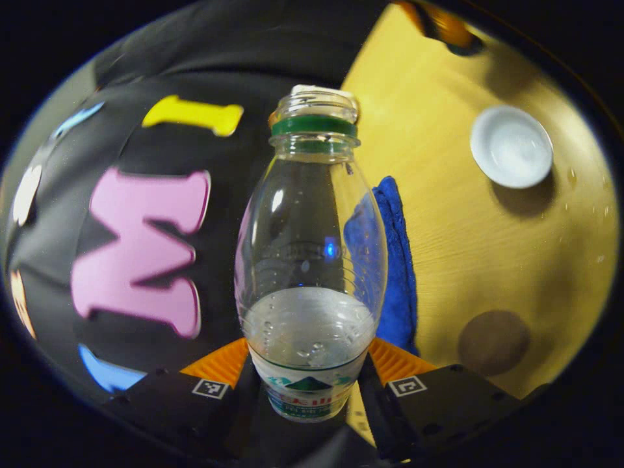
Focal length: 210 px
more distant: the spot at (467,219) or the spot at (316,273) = The spot at (467,219).
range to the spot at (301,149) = 71 millimeters.
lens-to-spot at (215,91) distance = 286 millimeters.
